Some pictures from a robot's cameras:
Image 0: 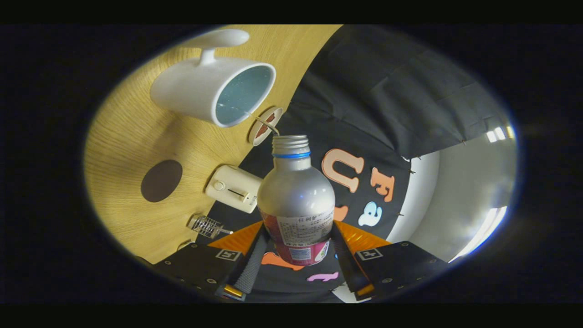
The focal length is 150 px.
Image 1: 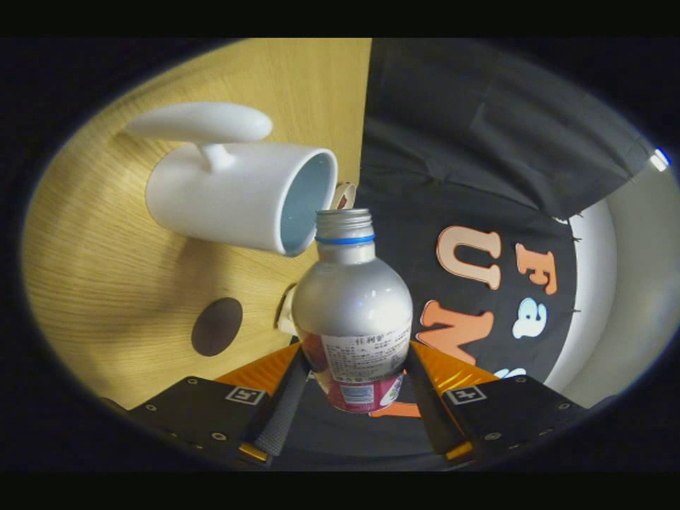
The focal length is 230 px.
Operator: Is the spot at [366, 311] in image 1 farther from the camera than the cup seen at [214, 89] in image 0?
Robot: Yep
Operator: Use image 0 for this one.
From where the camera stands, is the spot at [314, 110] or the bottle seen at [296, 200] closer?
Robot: The bottle seen at [296, 200]
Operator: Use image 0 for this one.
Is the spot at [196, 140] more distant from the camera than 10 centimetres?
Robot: Yep
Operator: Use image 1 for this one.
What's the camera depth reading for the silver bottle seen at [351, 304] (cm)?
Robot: About 9.5 centimetres
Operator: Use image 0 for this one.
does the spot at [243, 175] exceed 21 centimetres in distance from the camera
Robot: Yep
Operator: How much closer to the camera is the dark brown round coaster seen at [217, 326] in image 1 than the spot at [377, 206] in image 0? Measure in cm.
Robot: 64.7 centimetres
